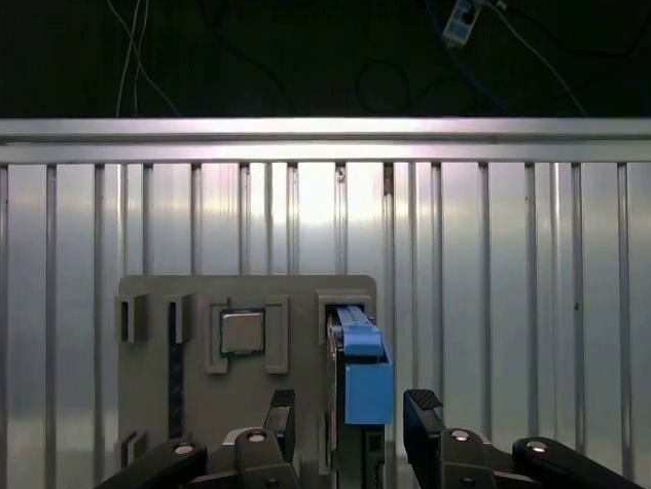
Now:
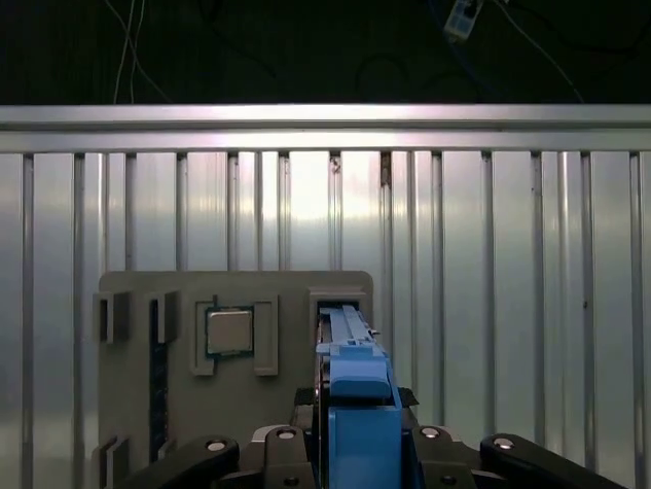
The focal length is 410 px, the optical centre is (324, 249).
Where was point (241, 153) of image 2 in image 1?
[252, 164]
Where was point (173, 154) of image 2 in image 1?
[188, 165]
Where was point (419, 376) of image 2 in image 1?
[419, 375]
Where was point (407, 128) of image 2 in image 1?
[408, 140]
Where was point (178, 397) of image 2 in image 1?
[193, 394]
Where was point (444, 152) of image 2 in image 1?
[443, 163]
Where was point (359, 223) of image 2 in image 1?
[363, 231]
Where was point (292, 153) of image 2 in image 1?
[300, 164]
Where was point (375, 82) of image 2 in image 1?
[375, 87]
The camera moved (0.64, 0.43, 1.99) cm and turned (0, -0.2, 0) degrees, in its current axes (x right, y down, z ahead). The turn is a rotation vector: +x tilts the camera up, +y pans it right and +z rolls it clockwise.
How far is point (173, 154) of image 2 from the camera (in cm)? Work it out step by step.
Same point in image 1: (188, 165)
Lens distortion: small
With the camera's turn undone = (188, 165) rotated by (0, 0.2, 0) degrees = (190, 165)
Shift in x = 190 - 173 = 17 px
Pixels from centre = 190 - 324 = -134 px
Depth = (focal length * move right - pixels from centre * move ahead) / shift = (410 * 0.64 - (-134) * 1.99) / 17 = (262.4 - (-266.66)) / 17 = 529.06 / 17 = 31.1 cm
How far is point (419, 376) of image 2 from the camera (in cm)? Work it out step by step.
Same point in image 1: (419, 375)
Lens distortion: small
With the camera's turn undone = (419, 375) rotated by (0, 0.2, 0) degrees = (421, 375)
Shift in x = 421 - 419 = 2 px, too small to triangulate
Depth ~ 31.8 cm
